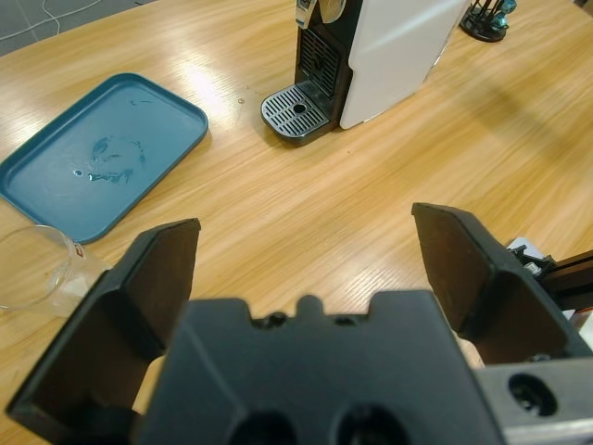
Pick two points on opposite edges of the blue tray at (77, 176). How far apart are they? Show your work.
Real span ≈ 24.1 cm
Edges: (32, 218), (164, 89)
Span in pixels = sqrt((164 - 32)^2 + (218 - 89)^2) = 185 px
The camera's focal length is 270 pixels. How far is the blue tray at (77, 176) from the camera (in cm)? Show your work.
Depth = focal length * real span / span in pixels = 270 * 24.1 / 185 = 35.2 cm
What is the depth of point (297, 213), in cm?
36.0
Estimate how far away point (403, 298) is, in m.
0.06
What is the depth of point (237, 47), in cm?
45.9
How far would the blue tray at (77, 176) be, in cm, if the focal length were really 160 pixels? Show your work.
Depth = focal length * real span / span in pixels = 160 * 24.1 / 185 = 20.8 cm
